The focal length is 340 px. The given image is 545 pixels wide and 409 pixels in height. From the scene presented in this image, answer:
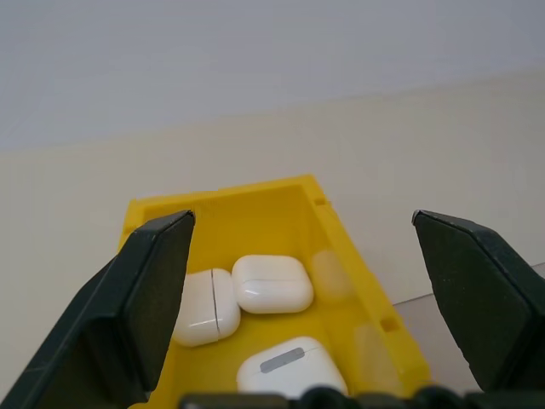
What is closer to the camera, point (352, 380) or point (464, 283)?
point (464, 283)

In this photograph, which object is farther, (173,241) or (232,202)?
(232,202)

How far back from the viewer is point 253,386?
167 millimetres

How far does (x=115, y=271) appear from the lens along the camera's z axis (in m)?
0.066

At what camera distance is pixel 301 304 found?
8.07 inches

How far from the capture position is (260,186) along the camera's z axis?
21.9 cm

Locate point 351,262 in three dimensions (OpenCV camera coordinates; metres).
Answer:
(0.037, 0.027, 0.160)

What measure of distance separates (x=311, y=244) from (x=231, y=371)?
0.086m

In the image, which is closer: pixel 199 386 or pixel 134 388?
pixel 134 388

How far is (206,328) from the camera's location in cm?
19.1

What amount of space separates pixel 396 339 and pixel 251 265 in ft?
0.361

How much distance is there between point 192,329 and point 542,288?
17.0 cm

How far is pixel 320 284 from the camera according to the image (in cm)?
20.0

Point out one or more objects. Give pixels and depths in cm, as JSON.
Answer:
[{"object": "bin", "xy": [336, 230], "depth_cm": 18.0}]

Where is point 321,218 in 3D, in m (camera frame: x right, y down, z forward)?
(0.027, 0.007, 0.188)

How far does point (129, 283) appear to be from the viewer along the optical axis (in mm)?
62

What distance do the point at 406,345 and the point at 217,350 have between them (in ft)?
0.378

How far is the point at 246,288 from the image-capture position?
204 mm
